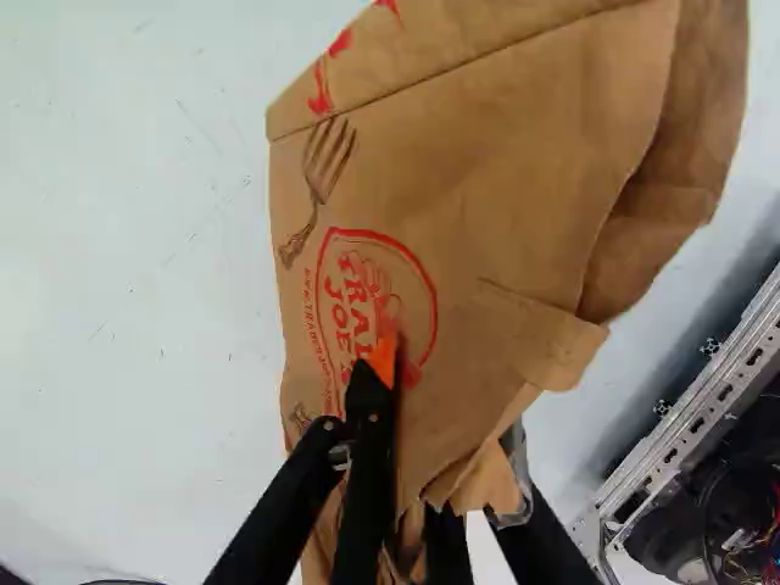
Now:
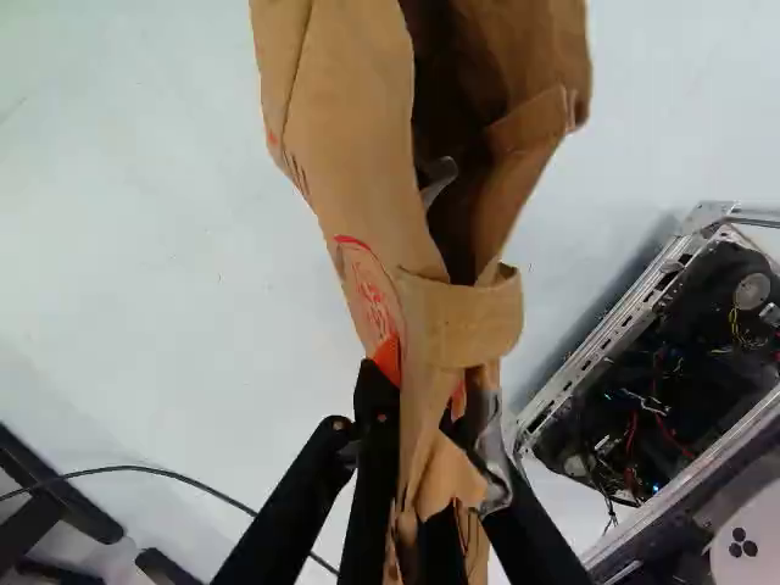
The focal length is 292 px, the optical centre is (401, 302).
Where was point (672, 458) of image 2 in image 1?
out of view
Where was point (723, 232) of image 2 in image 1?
out of view
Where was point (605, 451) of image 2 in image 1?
[737, 550]
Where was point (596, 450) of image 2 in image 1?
[725, 550]
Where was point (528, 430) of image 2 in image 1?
[616, 518]
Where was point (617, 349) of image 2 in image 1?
[744, 400]
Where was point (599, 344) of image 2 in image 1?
[714, 394]
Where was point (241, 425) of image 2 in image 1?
[224, 532]
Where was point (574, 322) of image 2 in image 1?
[662, 358]
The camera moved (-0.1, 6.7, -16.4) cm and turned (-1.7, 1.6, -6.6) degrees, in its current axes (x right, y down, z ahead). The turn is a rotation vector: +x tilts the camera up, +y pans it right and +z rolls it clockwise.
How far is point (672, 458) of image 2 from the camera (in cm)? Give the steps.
Same point in image 1: out of view, so can't triangulate
Estimated depth ≈ 42.8 cm
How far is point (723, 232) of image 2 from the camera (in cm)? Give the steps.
Same point in image 1: out of view, so can't triangulate
Estimated depth ≈ 42.7 cm
